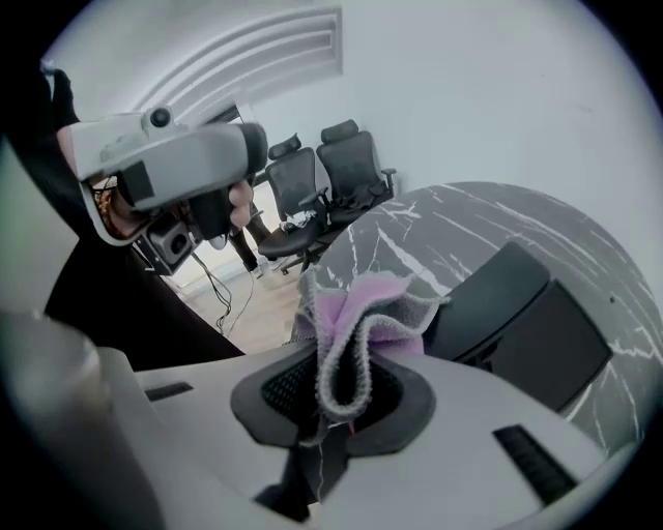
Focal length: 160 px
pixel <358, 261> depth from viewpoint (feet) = 1.0
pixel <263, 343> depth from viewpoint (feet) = 3.5
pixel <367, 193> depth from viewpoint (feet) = 4.0
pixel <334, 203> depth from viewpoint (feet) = 4.3
